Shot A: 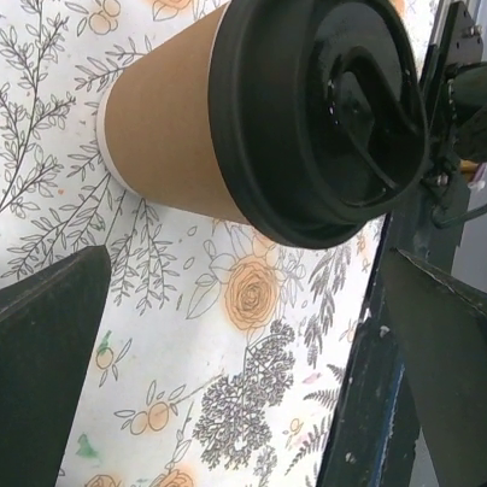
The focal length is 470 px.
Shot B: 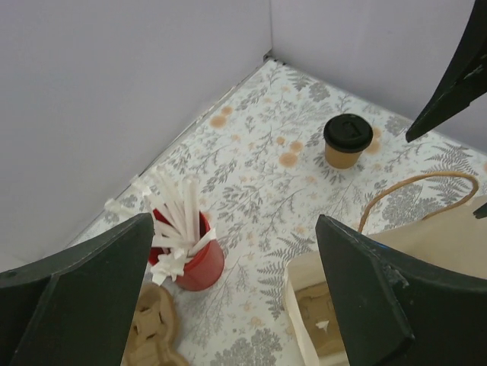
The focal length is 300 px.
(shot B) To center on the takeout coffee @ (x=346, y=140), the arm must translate right.
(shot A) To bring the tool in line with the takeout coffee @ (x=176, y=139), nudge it left.
